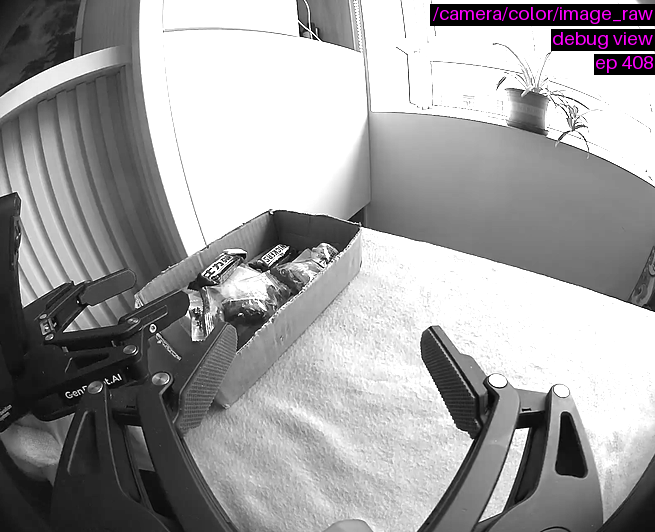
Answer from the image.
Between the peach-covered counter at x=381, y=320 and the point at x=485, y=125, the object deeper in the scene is the point at x=485, y=125.
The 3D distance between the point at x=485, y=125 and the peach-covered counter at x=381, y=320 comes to 25.0 in.
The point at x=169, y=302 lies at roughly 5.4 in from the camera.
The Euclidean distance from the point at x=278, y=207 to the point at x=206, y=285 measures 11.3 in.
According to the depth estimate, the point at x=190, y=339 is 10.0 in from the camera.
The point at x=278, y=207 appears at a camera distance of 19.9 in.
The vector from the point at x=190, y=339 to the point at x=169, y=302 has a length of 5.7 in.
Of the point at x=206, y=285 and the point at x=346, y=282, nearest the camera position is the point at x=206, y=285.
